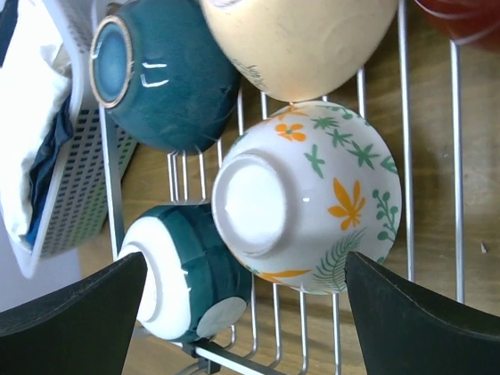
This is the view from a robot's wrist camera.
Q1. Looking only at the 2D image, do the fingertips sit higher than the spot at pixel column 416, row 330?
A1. Yes.

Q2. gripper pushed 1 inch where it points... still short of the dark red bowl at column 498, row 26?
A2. yes

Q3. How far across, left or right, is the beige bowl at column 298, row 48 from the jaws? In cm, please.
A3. Close to 2.6 centimetres right.

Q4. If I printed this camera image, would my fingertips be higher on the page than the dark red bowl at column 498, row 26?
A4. No.

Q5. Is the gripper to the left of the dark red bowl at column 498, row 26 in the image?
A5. yes

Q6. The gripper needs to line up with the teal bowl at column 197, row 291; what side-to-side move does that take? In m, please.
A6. 0.034 metres left, more or less.

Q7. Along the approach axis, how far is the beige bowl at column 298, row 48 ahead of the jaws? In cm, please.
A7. Still 9.3 centimetres.

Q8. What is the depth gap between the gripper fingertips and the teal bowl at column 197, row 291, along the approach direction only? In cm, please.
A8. About 3.1 centimetres.

